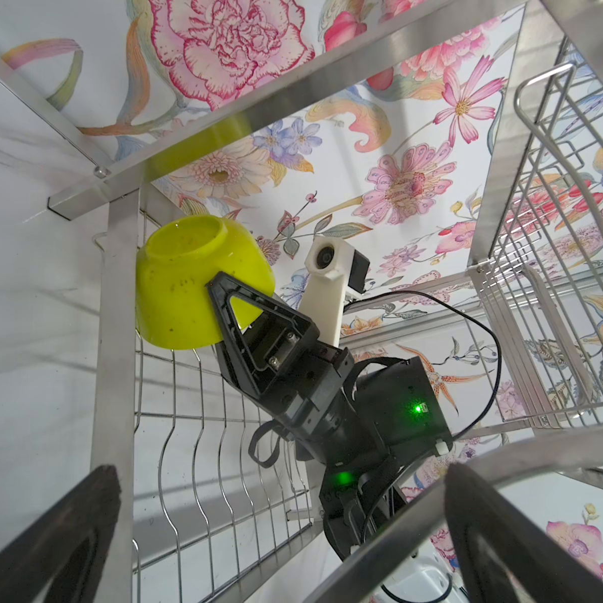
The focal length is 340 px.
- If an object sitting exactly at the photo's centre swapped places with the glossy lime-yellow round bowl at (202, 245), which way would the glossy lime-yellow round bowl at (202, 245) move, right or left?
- Right
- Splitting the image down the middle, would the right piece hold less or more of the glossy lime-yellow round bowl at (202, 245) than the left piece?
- Less
